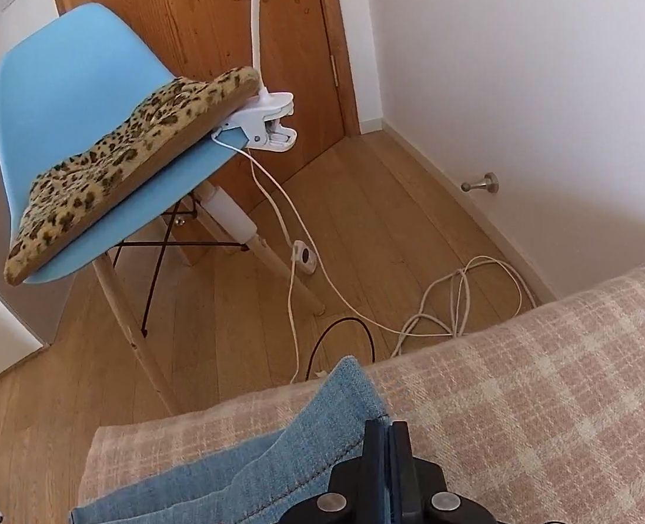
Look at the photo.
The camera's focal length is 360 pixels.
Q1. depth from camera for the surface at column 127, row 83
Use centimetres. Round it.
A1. 58

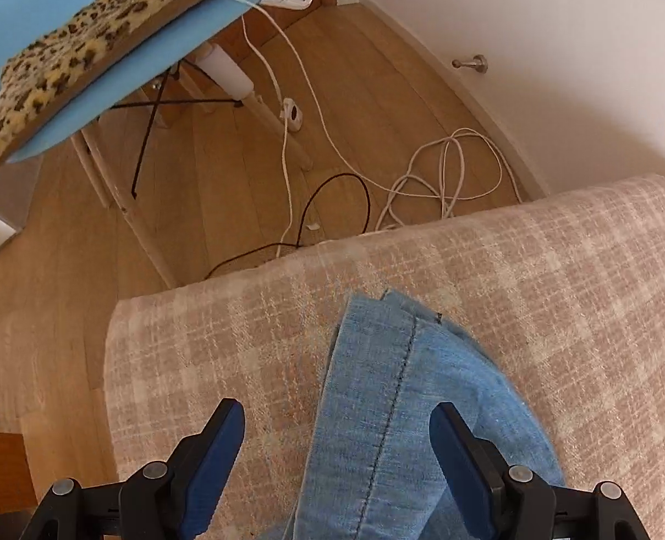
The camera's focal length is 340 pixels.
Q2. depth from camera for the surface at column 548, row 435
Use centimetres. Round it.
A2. 13

